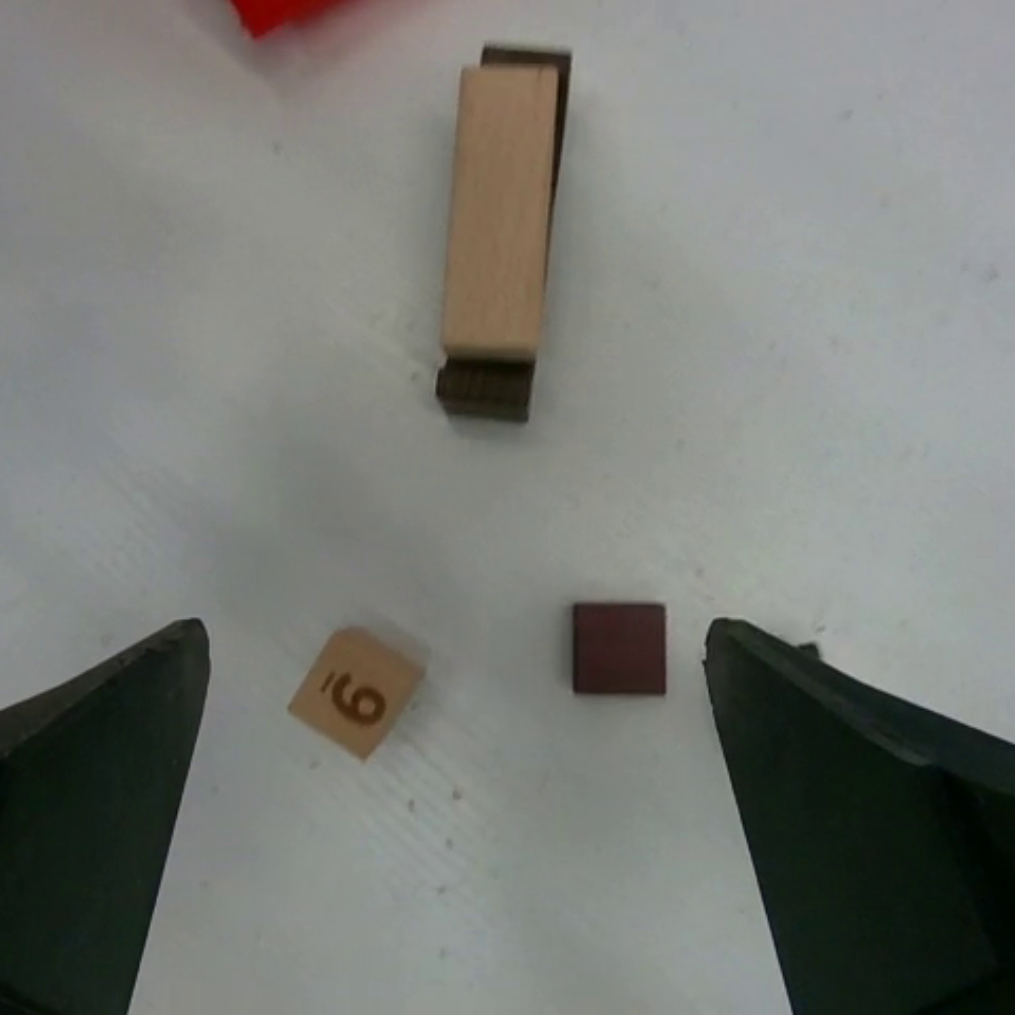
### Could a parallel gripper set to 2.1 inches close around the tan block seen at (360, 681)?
yes

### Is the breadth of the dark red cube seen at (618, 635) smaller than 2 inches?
yes

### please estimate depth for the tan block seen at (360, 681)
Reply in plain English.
The photo places the tan block seen at (360, 681) at a depth of 10.0 inches.

